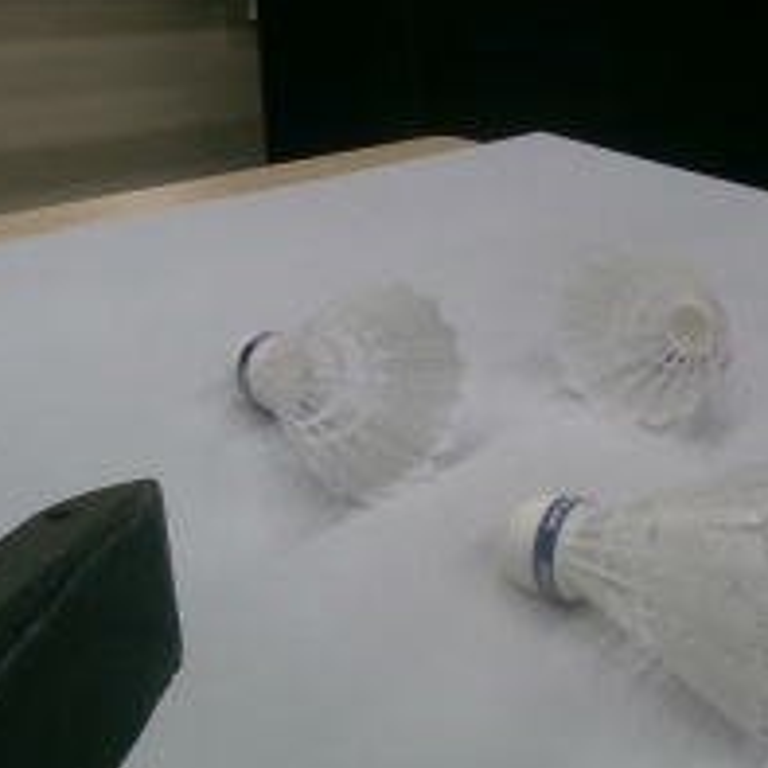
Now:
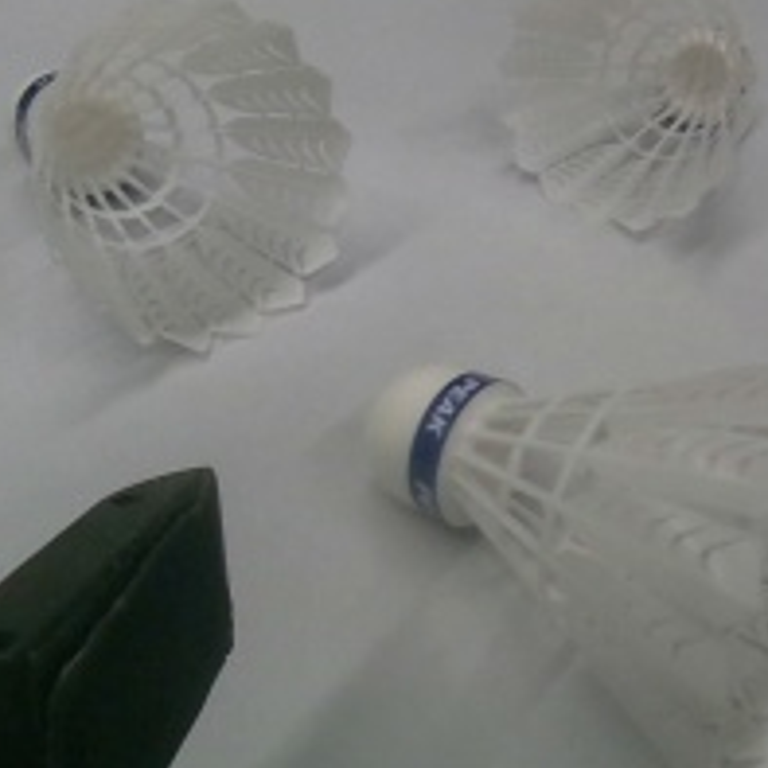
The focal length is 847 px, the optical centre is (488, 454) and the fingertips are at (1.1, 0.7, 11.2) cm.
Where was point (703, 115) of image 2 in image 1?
[694, 351]
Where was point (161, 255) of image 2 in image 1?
[333, 446]
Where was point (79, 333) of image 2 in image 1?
[282, 495]
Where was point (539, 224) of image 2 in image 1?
[587, 424]
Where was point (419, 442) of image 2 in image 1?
[540, 535]
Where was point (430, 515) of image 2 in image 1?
[547, 592]
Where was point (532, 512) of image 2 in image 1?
[622, 563]
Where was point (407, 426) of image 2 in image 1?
[529, 529]
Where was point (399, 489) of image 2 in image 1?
[525, 574]
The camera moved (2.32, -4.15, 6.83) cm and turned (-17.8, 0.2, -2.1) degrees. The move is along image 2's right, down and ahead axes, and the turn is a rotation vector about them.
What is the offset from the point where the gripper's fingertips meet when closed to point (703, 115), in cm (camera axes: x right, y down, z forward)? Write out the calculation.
Match in image 1: (694, 351)
Lens distortion: too large to triangulate
Estimated depth ≈ 24.0 cm
Right of the camera = (x − centre x) × depth / focal length = (703 − 488) × 24.0 / 847 = 6.1 cm
Down from the camera = (y − centre y) × depth / focal length = (115 − 454) × 24.0 / 847 = -9.6 cm
From the fingertips = (right, down, depth) − fingertips = (6.1, -9.6, 24.0) − (1.1, 0.7, 11.2) = (5.0, -10.3, 12.8) cm
Between the fingers? no
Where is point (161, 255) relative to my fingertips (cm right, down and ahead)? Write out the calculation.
Match in image 1: (333, 446)
Lens distortion: small
Without the rotation = (333, 446) rotated by (17.8, -0.2, 2.1) degrees = (327, 167)
Parallax in x = 327 − 161 = 166 px
Pixels from centre = 327 − 488 = -161 px
Depth = (focal length × move right − pixels from centre × move ahead) / parallax = (847 × 2.32 − (-161) × 6.83) / 166 = (1965.04 − (-1099.63)) / 166 = 3064.67 / 166 = 18.5 cm
Right of the camera = (x − centre x) × depth / focal length = (161 − 488) × 18.5 / 847 = -7.1 cm
Down from the camera = (y − centre y) × depth / focal length = (255 − 454) × 18.5 / 847 = -4.3 cm
From the fingertips = (right, down, depth) − fingertips = (-7.1, -4.3, 18.5) − (1.1, 0.7, 11.2) = (-8.2, -5.0, 7.3) cm
Between the fingers? no
